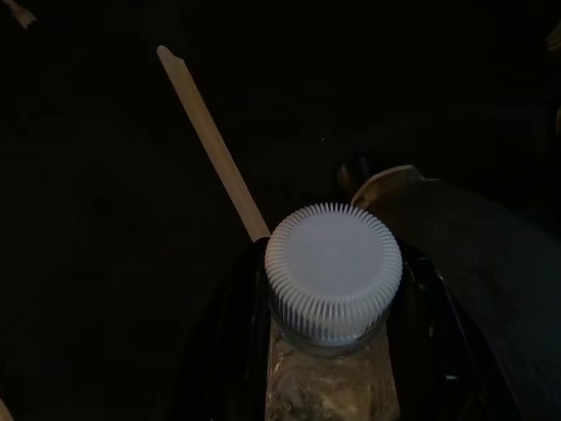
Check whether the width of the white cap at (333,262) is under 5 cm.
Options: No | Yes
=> Yes
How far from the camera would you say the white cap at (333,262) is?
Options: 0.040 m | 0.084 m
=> 0.084 m
